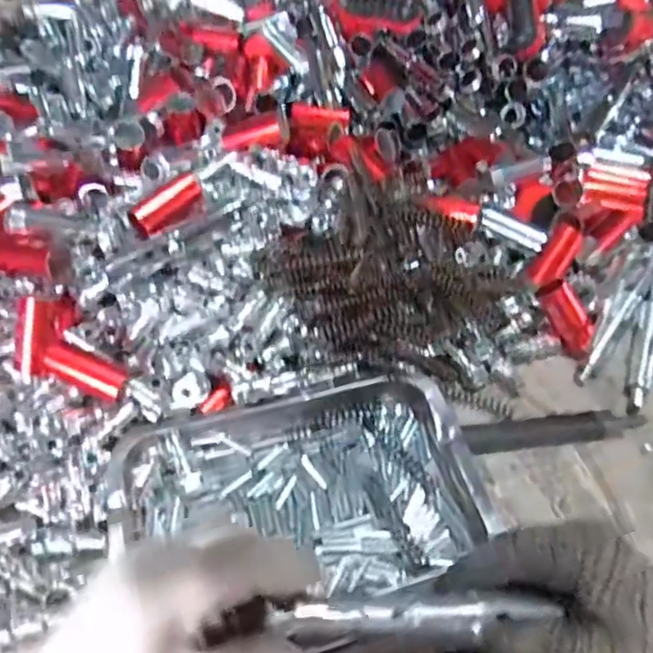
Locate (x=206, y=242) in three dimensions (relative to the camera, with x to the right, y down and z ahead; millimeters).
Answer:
(-102, -71, 520)

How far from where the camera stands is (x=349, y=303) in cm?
51.4

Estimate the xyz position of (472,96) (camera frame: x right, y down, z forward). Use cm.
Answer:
(17.8, -28.2, 75.2)

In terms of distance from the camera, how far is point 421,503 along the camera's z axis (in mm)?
445

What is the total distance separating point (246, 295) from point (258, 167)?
0.14m

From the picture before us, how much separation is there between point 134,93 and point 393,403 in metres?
0.53

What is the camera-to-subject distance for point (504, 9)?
0.74 m

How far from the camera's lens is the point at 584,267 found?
24.03 inches

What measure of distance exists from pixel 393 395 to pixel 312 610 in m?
0.24

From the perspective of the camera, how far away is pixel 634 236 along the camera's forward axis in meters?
0.64

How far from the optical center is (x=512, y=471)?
467mm

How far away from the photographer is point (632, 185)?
67.4 cm

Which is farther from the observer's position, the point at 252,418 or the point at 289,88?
the point at 289,88

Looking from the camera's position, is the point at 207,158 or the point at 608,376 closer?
the point at 608,376

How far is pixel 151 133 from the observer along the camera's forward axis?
0.61m

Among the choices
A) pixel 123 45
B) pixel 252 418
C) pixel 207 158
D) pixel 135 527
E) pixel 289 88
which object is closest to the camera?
pixel 135 527

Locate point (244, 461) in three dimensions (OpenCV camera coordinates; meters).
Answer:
(-0.063, 0.104, 0.472)

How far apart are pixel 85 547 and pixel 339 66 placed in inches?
24.20

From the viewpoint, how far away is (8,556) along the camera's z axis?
42.8 cm

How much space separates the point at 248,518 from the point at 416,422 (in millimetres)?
147

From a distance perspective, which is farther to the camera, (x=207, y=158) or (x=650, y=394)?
(x=207, y=158)

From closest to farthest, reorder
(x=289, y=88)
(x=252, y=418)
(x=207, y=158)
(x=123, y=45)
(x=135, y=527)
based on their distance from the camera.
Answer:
(x=135, y=527) < (x=252, y=418) < (x=207, y=158) < (x=289, y=88) < (x=123, y=45)

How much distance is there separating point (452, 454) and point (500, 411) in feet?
0.26
